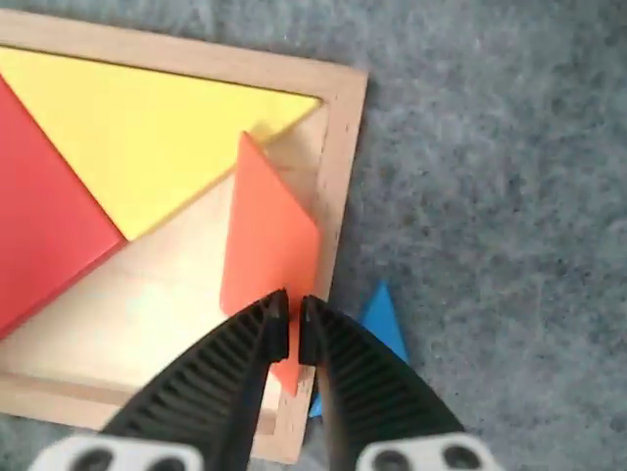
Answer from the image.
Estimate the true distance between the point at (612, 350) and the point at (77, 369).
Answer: roughly 16.9 centimetres
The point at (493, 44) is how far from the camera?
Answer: Somewhere near 12.5 centimetres.
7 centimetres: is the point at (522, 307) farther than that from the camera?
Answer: Yes
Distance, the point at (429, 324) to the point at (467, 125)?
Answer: About 6.0 centimetres.
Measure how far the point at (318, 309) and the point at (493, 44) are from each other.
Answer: 8.8 centimetres
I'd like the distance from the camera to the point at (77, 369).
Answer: About 14.8 centimetres.
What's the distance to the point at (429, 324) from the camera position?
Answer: The camera is 13.7 centimetres from the point at (429, 324).
